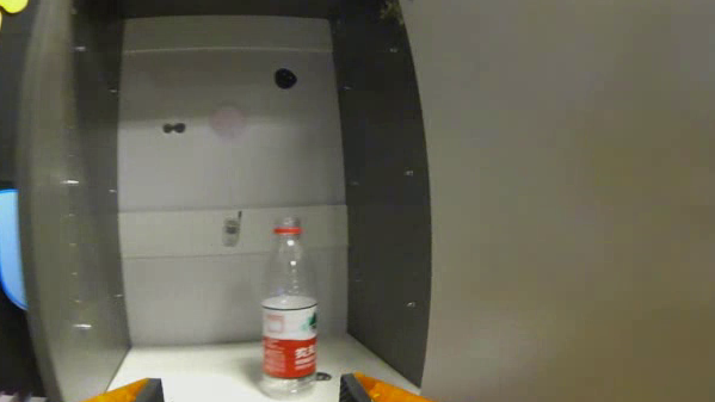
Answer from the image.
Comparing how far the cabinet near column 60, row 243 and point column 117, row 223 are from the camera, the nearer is the cabinet near column 60, row 243.
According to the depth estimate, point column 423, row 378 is 37.2 cm from the camera.
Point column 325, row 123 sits 62.2 cm from the camera.
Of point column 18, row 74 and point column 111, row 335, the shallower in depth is point column 111, row 335.
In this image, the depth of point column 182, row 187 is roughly 51.9 cm.
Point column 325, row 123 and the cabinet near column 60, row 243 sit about 46.0 cm from each other.
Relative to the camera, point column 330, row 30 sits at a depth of 63.4 cm.
